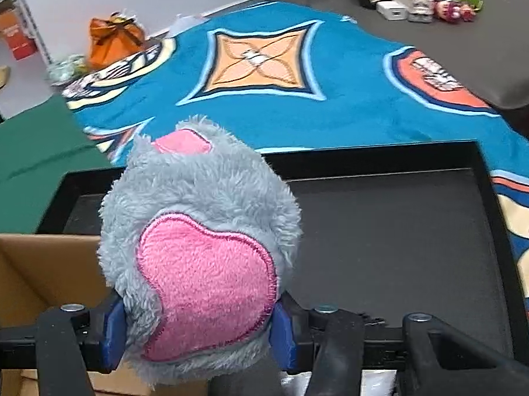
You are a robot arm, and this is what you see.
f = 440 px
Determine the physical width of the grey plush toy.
57 millimeters
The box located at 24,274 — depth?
311 millimeters
